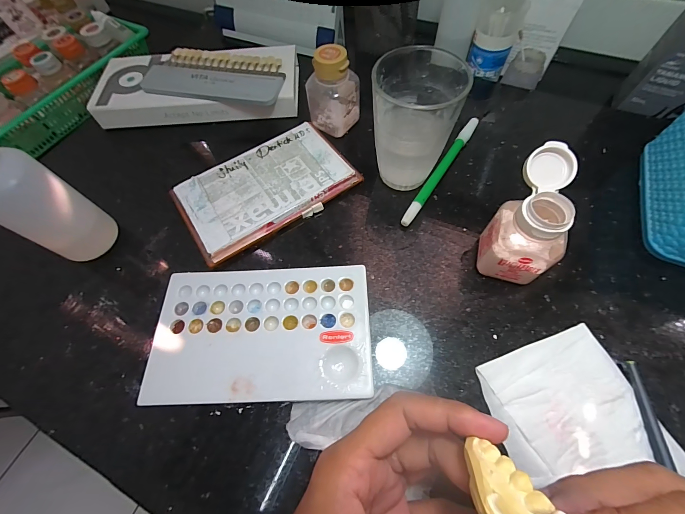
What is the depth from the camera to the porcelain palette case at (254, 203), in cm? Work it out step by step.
Opposite edges: (188, 230), (338, 152)
True span parallel to the image plane ≈ 15.4 cm
Span in pixels = √((338 - 188)² + (230 - 152)²) = 169 px
Focal length ≈ 300 px
Distance from the camera = focal length × true span / span in pixels = 300 × 15.4 / 169 = 27.3 cm
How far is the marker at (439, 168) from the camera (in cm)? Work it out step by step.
Opposite edges: (477, 117), (402, 225)
True span parallel to the image plane ≈ 12.2 cm
Span in pixels = √((477 - 402)² + (225 - 117)²) = 131 px
Distance from the camera = focal length × true span / span in pixels = 300 × 12.2 / 131 = 27.9 cm
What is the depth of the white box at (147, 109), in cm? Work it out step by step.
Opposite edges: (91, 94), (299, 81)
True span parallel to the image plane ≈ 22.9 cm
Span in pixels = √((299 - 91)² + (94 - 81)²) = 208 px
Distance from the camera = focal length × true span / span in pixels = 300 × 22.9 / 208 = 33.0 cm
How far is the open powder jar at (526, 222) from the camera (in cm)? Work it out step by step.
Opposite edges: (566, 144), (486, 276)
True span parallel to the image plane ≈ 10.8 cm
Span in pixels = √((566 - 486)² + (276 - 144)²) = 154 px
Distance from the camera = focal length × true span / span in pixels = 300 × 10.8 / 154 = 21.0 cm
